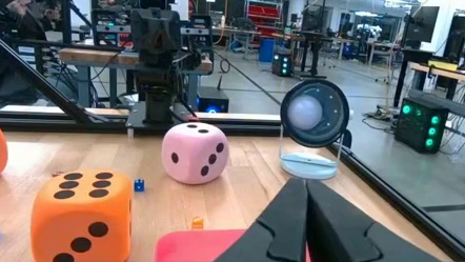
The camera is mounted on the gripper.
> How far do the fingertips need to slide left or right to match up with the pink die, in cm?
left by 13.3cm
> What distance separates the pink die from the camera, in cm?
51.4cm
